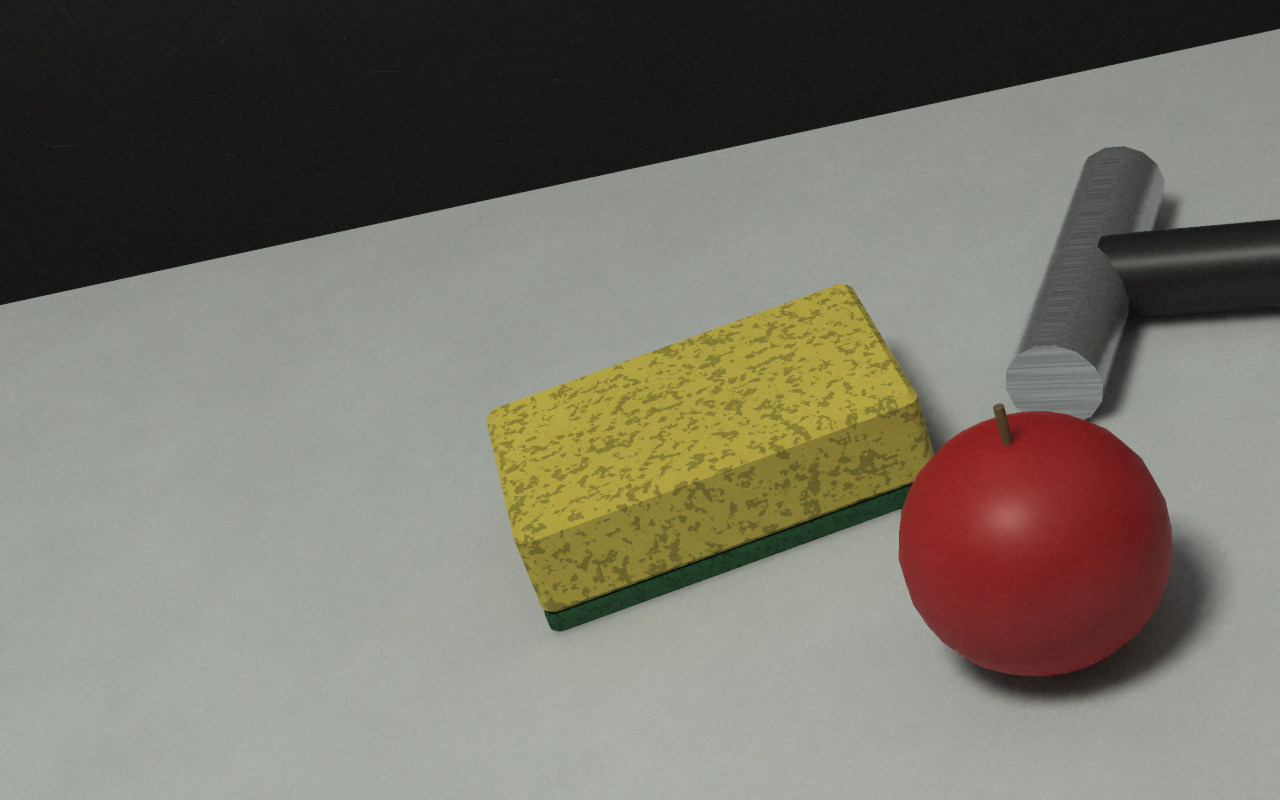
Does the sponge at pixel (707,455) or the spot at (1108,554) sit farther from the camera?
Looks like the sponge at pixel (707,455).
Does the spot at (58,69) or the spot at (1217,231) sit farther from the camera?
Looks like the spot at (58,69).
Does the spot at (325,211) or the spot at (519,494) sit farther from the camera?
Looks like the spot at (325,211).
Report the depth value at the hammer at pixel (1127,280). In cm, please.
It's about 61.8 cm away.
